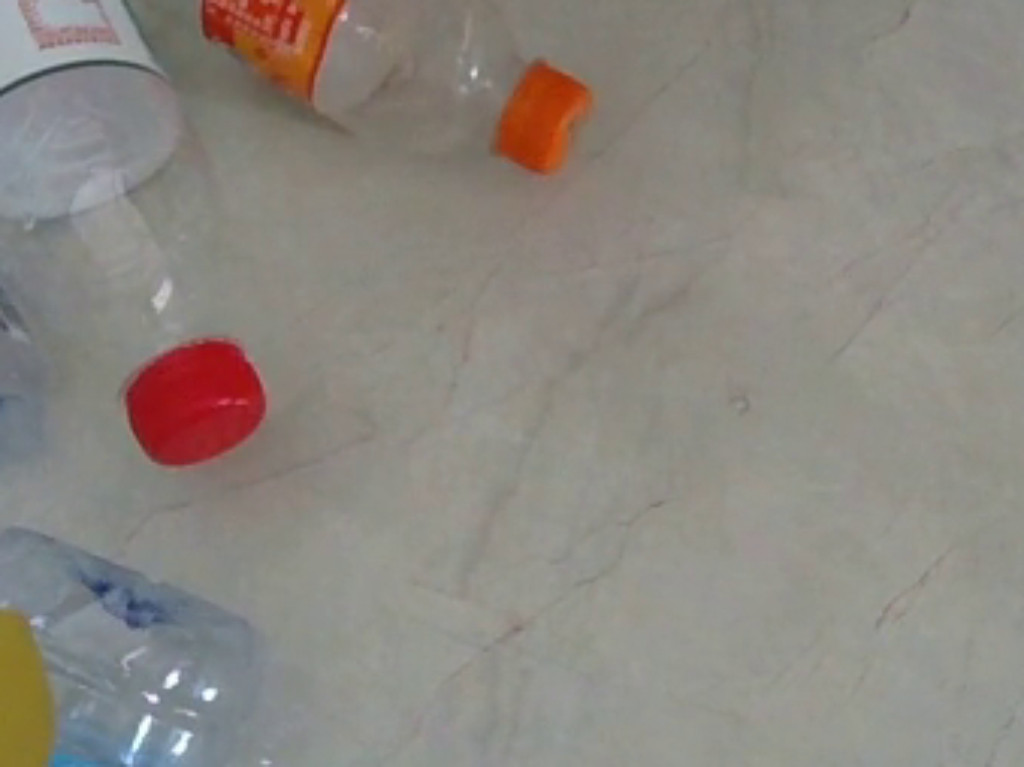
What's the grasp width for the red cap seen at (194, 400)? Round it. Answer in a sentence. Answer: Width-wise, the red cap seen at (194, 400) comes in at 0.03 m.
